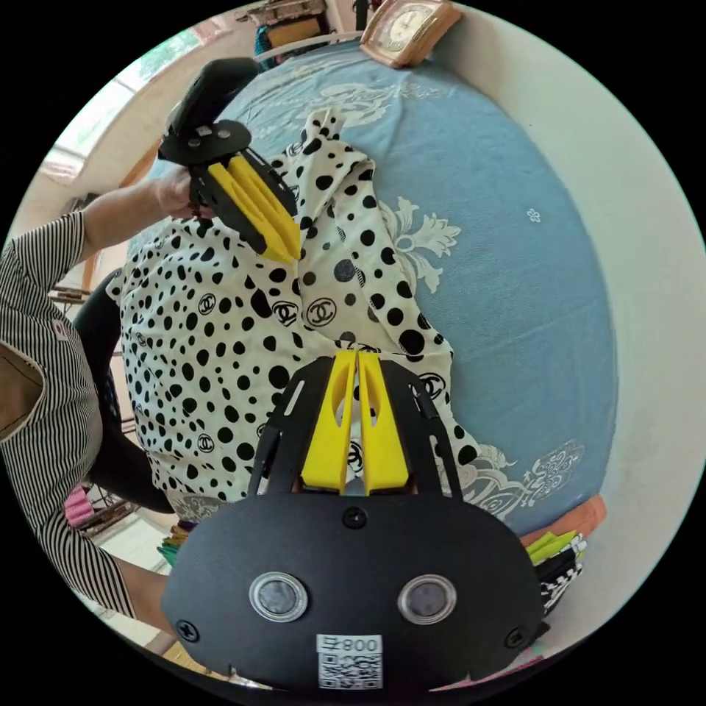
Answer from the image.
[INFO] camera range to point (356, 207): 24.4 centimetres
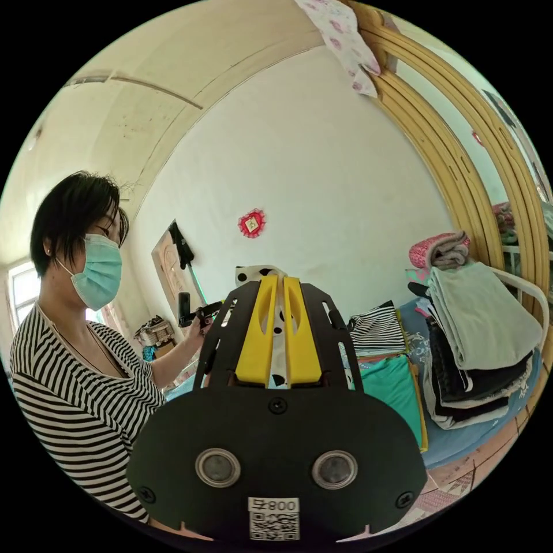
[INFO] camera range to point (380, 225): 109.3 centimetres
